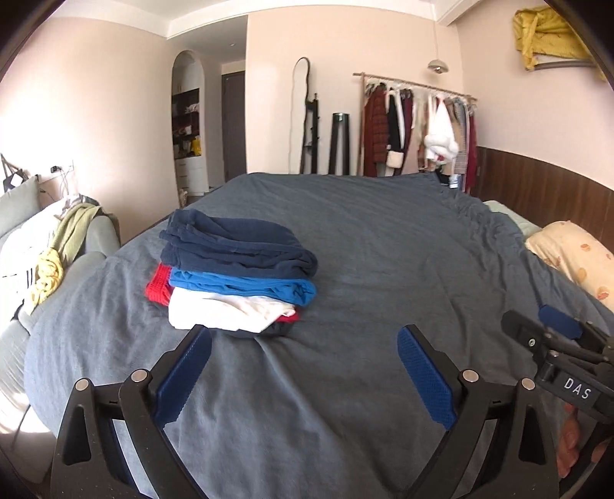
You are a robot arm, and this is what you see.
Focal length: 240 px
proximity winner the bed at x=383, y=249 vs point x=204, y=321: Point x=204, y=321.
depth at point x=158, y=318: 38 cm.
